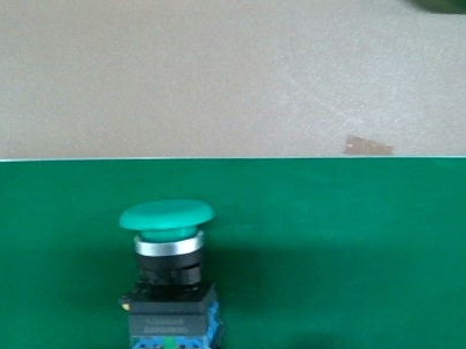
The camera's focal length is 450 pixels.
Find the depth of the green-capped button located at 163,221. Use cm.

18.4

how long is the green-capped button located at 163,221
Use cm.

3.9

